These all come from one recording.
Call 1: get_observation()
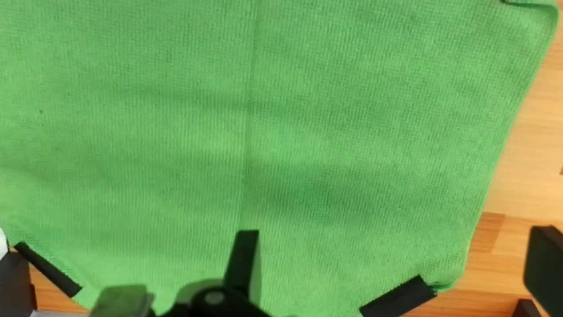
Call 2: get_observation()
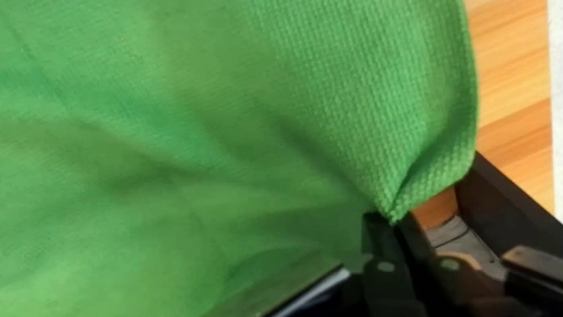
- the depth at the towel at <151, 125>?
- The estimated depth of the towel at <151, 125> from the camera is 0.180m.
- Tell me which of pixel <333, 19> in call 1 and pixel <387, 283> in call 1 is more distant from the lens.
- Seen from the camera, of pixel <333, 19> in call 1 and pixel <387, 283> in call 1 the further one is pixel <387, 283> in call 1.
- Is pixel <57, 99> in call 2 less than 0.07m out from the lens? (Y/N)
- N
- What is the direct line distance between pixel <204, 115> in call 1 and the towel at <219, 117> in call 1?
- Straight-line distance, pixel <204, 115> in call 1 to the towel at <219, 117> in call 1: 0.008m.
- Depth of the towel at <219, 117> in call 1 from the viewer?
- The camera is separated from the towel at <219, 117> in call 1 by 0.284m.
